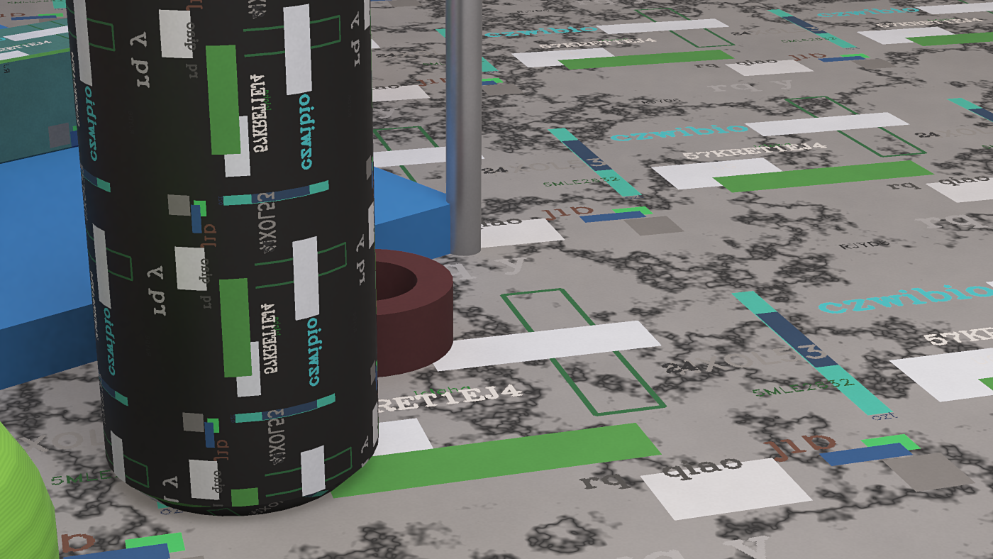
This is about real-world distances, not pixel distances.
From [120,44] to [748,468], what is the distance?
186 mm

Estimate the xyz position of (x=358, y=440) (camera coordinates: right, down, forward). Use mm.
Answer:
(-33, 39, 400)

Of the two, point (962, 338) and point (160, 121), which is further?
point (962, 338)

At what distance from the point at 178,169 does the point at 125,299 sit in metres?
0.037

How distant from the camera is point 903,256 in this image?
1.834 feet

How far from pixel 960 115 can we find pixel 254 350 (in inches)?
17.34

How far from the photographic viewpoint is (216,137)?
35.2cm

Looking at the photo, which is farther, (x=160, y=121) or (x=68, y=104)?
(x=68, y=104)

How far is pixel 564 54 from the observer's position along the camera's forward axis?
815 millimetres

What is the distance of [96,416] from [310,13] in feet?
0.478

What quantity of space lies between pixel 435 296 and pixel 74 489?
0.118m

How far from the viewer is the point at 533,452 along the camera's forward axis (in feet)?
1.393

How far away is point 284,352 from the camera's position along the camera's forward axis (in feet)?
1.229

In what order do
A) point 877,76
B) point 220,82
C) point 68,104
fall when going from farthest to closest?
1. point 877,76
2. point 68,104
3. point 220,82

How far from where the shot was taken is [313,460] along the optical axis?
38.8 centimetres

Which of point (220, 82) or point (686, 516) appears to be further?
point (686, 516)

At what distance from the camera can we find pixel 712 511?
1.304 feet

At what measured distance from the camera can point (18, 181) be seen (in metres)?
0.569

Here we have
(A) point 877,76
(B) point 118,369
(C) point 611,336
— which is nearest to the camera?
(B) point 118,369

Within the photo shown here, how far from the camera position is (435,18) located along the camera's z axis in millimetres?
888

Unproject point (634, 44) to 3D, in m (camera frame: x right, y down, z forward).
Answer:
(0.070, -0.119, 0.836)

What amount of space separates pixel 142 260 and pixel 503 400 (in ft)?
0.406

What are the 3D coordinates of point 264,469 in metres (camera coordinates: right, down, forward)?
(-0.054, 0.044, 0.383)
